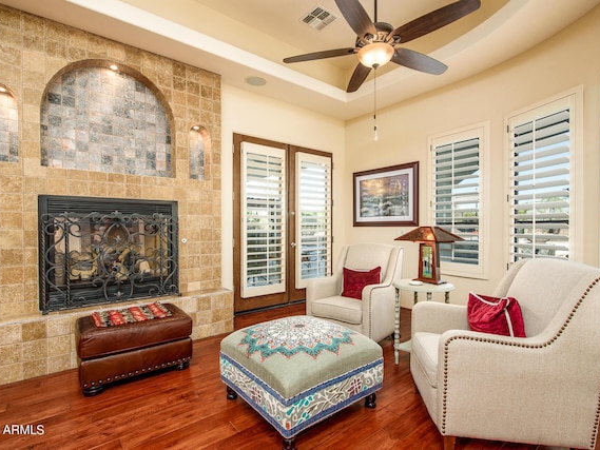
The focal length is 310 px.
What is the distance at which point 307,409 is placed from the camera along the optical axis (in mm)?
1681

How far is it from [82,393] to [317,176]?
385cm

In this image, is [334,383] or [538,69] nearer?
[334,383]

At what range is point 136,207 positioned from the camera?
10.6 ft

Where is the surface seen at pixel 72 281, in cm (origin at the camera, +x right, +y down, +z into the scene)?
(-210, 52, 296)

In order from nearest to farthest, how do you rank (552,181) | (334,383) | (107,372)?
(334,383)
(107,372)
(552,181)

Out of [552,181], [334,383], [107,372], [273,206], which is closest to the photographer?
[334,383]

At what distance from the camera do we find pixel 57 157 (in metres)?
2.98

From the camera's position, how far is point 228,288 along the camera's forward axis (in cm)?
403

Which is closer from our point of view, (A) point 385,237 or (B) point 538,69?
(B) point 538,69

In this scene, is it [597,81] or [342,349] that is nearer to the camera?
[342,349]

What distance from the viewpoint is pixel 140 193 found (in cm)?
325

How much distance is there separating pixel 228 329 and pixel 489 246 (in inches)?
121

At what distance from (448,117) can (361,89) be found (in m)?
1.20

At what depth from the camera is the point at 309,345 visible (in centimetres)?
190

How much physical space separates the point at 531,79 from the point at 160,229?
4061 mm

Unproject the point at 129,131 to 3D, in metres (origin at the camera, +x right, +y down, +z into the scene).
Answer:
(-1.79, -0.99, 3.35)

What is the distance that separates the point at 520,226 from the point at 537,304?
1.63 metres

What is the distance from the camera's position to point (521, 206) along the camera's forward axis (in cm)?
311

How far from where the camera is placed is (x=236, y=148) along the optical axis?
4.16m

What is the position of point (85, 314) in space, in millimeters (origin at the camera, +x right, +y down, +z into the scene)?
(-1831, 767, 2742)

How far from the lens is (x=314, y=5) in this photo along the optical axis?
3409mm

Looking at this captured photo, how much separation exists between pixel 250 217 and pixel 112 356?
231cm
